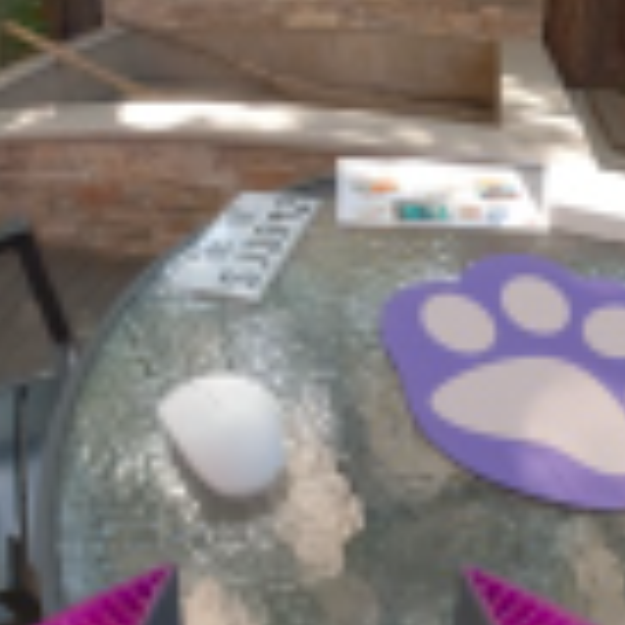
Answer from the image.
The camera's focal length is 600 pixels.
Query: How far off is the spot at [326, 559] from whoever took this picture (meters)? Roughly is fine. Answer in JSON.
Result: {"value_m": 0.30}
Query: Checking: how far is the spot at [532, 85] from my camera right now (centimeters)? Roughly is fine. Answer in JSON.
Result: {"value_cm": 199}
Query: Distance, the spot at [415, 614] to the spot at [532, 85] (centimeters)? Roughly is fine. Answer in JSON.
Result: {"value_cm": 212}
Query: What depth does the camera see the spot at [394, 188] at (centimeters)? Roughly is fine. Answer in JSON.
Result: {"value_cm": 63}
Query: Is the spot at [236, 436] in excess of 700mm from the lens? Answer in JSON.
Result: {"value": false}
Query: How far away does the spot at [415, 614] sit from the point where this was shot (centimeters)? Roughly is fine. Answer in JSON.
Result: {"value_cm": 27}
